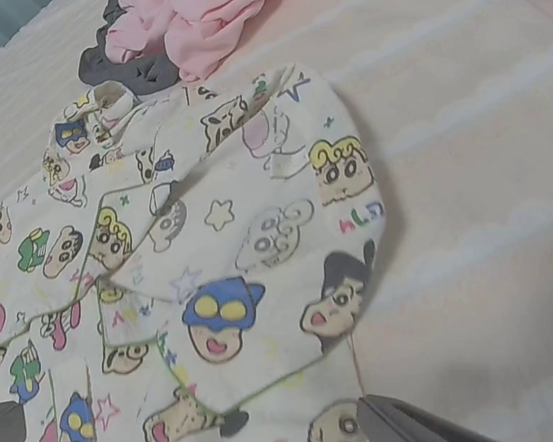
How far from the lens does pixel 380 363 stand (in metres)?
0.171

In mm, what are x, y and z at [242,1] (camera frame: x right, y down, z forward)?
(-23, -204, 313)

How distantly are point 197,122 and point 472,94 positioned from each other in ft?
0.614

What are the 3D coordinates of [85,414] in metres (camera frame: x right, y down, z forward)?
(-0.122, 0.133, 0.205)

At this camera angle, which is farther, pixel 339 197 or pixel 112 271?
pixel 112 271

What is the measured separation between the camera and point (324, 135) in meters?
0.214

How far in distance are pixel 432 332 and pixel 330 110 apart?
13.2cm

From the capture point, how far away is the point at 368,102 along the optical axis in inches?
9.67

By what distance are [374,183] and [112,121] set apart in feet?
0.805

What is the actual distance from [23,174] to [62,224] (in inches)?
6.79

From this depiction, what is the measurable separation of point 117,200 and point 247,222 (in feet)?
0.379

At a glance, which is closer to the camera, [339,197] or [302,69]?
[339,197]

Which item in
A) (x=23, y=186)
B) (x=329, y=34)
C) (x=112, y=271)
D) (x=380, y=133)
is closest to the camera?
(x=380, y=133)

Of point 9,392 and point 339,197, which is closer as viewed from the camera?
point 339,197

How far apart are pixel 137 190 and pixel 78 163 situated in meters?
0.123

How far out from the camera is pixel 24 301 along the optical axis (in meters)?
0.282

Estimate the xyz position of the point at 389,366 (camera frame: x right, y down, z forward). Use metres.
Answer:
(0.056, 0.067, 0.169)

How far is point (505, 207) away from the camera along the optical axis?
0.182 m

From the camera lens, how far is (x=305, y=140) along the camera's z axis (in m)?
0.221

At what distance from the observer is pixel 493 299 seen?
0.165 m

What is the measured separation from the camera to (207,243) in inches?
9.41

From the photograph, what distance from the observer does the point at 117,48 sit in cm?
38.9

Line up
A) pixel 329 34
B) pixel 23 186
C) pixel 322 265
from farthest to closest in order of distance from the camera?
pixel 23 186 → pixel 329 34 → pixel 322 265
